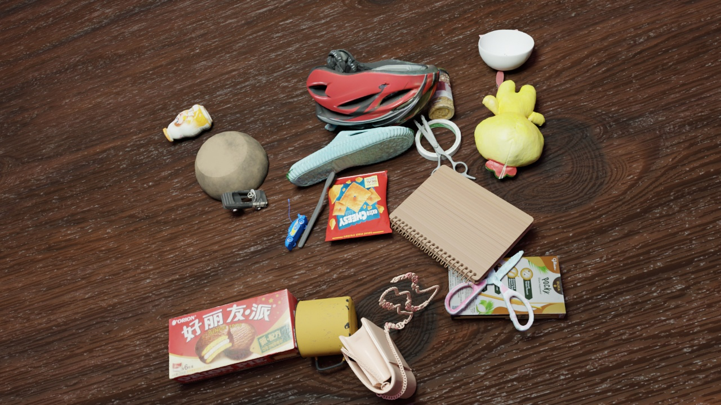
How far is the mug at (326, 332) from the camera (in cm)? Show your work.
Opposite edges: (324, 298), (324, 371)
True size parallel to the image plane ~ 12.6 cm
Size in pixels = 371 - 298 = 73 px
Focal length ~ 520 px
Distance from the camera = focal length * true size / size in pixels = 520 * 12.6 / 73 = 89.8 cm
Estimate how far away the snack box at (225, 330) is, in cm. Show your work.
Opposite edges: (168, 354), (294, 321)
True size parallel to the image plane ~ 23.7 cm
Size in pixels = sqrt((294 - 168)**2 + (354 - 321)**2) = 130 px
Distance from the camera = focal length * true size / size in pixels = 520 * 23.7 / 130 = 94.8 cm
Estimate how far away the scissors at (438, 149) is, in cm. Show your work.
Opposite edges: (414, 121), (474, 179)
True size parallel to the image plane ~ 16.9 cm
Size in pixels = sqrt((474 - 414)**2 + (179 - 121)**2) = 83 px
Distance from the camera = focal length * true size / size in pixels = 520 * 16.9 / 83 = 105.9 cm
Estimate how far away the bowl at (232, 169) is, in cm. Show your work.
Opposite edges: (194, 165), (269, 165)
True size parallel to the image plane ~ 16.2 cm
Size in pixels = 269 - 194 = 75 px
Distance from the camera = focal length * true size / size in pixels = 520 * 16.2 / 75 = 112.3 cm
